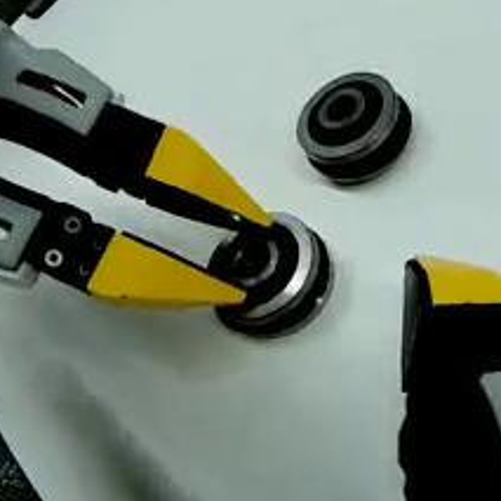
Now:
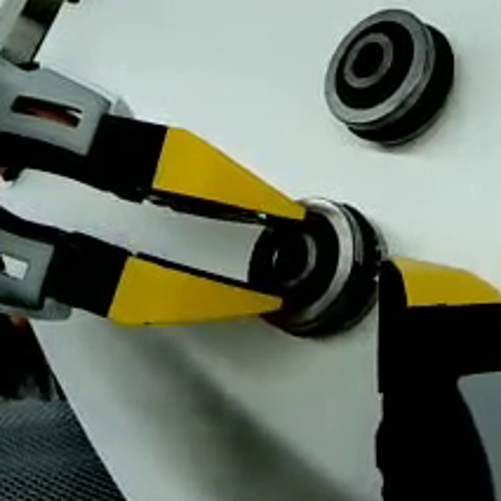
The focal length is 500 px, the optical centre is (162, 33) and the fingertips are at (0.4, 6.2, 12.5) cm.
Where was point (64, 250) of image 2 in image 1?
[50, 218]
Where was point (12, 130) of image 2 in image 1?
[14, 99]
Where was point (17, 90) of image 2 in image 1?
[24, 63]
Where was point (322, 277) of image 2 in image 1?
[279, 280]
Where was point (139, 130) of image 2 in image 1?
[139, 122]
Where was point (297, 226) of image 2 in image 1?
[263, 233]
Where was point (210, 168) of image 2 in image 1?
[198, 167]
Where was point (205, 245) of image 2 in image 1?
[177, 237]
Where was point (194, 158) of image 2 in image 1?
[185, 156]
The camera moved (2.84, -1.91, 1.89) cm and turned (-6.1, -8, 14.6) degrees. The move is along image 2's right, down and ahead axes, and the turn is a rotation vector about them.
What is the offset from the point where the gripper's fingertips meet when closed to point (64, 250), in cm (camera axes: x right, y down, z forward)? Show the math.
In image 1: (50, 218)
Lens distortion: noticeable, but triangulation still works here
Without the rotation = (50, 218) rotated by (6.1, 8, -14.6) degrees = (164, 170)
Shift in x = 164 - 64 = 100 px
Pixels from centre = 164 - 162 = 2 px
Depth = (focal length * move right - pixels from centre * move ahead) / shift = (500 * 2.84 - 2 * 1.89) / 100 = (1420 - 3.78) / 100 = 1416.22 / 100 = 14.2 cm
Right of the camera ≈ -3.0 cm
Down from the camera ≈ 6.7 cm
From the fingertips = (right, down, depth) - fingertips = (-3.0, 6.7, 14.2) - (0.4, 6.2, 12.5) = (-3.4, 0.5, 1.7) cm
Would closing now pinch that exact spot? no
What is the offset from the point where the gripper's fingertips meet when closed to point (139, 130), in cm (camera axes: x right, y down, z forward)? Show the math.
In image 1: (139, 122)
Lens distortion: small
Without the rotation = (139, 122) rotated by (6.1, 8, -14.6) degrees = (224, 63)
Shift in x = 224 - 139 = 85 px
Pixels from centre = 224 - 162 = 62 px
Depth = (focal length * move right - pixels from centre * move ahead) / shift = (500 * 2.84 - 62 * 1.89) / 85 = (1420 - 117.18) / 85 = 1302.82 / 85 = 15.3 cm
Right of the camera = (x - centre x) * depth / focal length = (139 - 162) * 15.3 / 500 = -0.7 cm
Down from the camera = (y - centre y) * depth / focal length = (130 - 33) * 15.3 / 500 = 3.0 cm
From the fingertips = (right, down, depth) - fingertips = (-0.7, 3.0, 15.3) - (0.4, 6.2, 12.5) = (-1.1, -3.2, 2.8) cm
Would closing now pinch that exact spot? no
